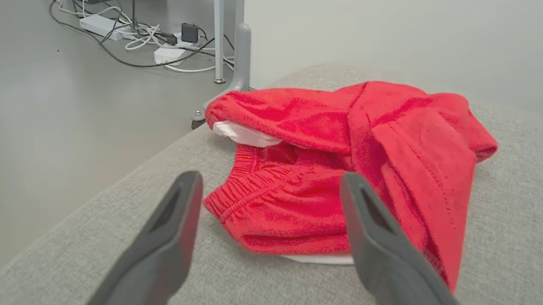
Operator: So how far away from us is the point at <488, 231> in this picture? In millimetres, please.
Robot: 224 millimetres.
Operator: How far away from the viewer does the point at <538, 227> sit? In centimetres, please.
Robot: It's roughly 22.9 centimetres from the lens.
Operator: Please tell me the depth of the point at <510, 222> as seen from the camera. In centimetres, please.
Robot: Roughly 23.1 centimetres.
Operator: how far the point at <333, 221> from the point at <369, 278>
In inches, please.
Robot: About 4.8 inches apart.
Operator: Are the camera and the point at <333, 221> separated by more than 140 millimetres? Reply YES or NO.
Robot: YES
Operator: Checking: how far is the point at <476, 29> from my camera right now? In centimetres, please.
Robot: Estimated at 64.0 centimetres.
